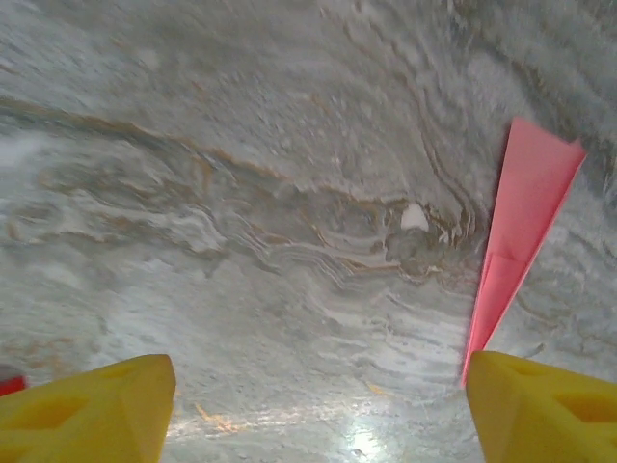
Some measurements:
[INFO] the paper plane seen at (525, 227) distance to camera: 28.3 cm.
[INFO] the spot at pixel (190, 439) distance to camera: 20.1 cm.
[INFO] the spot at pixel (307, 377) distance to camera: 22.3 cm.
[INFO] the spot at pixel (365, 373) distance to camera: 23.7 cm.
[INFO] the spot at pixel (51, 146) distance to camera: 17.8 cm.
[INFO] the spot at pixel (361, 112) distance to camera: 23.5 cm.
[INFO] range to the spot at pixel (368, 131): 23.7 cm.
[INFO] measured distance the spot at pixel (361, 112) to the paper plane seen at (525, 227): 15.6 cm.
